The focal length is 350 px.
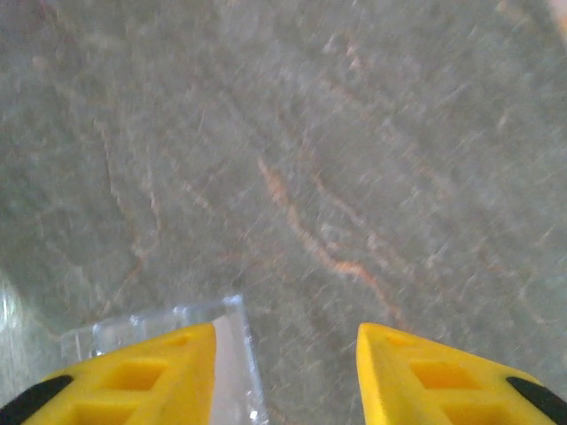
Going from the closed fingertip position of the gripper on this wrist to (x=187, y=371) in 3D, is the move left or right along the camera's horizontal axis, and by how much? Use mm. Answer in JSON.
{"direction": "left", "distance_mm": 20}

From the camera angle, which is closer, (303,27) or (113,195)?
(113,195)

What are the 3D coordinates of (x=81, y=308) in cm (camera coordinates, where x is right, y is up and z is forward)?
(-12.9, -6.2, 21.5)

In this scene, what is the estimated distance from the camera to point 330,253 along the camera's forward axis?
249 millimetres

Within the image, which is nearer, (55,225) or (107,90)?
(55,225)

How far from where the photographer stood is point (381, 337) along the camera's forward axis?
0.080 m

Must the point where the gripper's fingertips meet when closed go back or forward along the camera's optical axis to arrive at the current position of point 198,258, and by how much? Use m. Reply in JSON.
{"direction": "forward", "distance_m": 0.139}

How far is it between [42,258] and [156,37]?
17.4 centimetres

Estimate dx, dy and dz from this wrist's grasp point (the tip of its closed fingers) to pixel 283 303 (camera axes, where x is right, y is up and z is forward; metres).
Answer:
(-0.003, -0.029, 0.143)

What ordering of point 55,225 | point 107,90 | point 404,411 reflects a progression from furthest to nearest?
point 107,90, point 55,225, point 404,411

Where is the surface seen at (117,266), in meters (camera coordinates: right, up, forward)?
(-0.110, -0.037, 0.223)

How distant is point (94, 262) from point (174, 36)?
173 mm

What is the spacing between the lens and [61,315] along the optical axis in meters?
0.213

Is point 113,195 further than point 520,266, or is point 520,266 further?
point 520,266

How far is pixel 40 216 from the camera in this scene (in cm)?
22.1

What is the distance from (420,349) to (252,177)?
19.1 centimetres

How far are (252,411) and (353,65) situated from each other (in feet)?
0.873

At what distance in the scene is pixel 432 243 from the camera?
26.4cm

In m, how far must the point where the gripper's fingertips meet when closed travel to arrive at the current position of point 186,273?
0.152

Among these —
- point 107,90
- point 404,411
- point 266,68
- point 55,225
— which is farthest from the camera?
point 266,68

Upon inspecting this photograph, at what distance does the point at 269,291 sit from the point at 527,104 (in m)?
0.278

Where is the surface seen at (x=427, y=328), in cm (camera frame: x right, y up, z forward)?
(10.2, -8.6, 25.1)

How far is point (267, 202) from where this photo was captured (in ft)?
0.813

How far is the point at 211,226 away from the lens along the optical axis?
0.238m

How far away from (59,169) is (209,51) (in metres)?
0.136

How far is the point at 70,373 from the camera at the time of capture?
66mm

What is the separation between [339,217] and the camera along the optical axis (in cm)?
25.5
